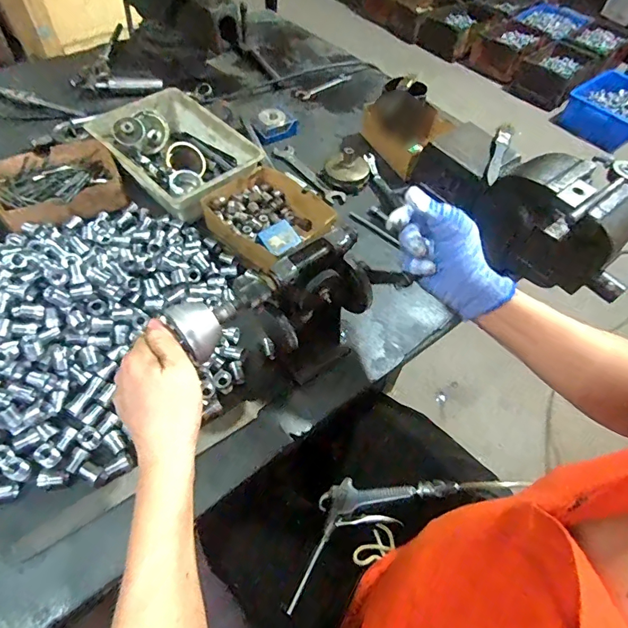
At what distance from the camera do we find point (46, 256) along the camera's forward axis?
52.2 cm

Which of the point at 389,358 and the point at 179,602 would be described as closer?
the point at 179,602

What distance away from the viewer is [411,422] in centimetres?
61.9

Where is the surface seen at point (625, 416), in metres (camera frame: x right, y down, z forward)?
(0.299, 0.099, 0.407)

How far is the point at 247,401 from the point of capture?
484mm

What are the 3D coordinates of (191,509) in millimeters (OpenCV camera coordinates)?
(-83, 133, 288)

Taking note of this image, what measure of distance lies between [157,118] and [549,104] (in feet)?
6.967

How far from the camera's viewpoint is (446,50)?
7.983 ft

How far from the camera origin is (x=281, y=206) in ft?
2.140

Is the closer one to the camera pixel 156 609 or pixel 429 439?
pixel 156 609

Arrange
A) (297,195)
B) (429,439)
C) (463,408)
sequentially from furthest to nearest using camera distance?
(463,408)
(297,195)
(429,439)

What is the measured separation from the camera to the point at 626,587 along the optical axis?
179 mm

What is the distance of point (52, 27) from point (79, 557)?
2183mm

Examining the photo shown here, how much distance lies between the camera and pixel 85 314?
49.8 centimetres

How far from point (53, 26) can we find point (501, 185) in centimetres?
209.0

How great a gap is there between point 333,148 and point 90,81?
0.497 m

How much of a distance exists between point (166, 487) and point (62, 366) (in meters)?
0.263

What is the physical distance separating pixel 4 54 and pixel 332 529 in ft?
8.034

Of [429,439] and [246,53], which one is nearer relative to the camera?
[429,439]

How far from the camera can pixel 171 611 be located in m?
0.255

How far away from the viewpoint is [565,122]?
2.081m

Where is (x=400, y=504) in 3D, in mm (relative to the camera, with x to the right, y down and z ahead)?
(111, 243, 540)

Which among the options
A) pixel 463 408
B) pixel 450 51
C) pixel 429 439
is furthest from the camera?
pixel 450 51
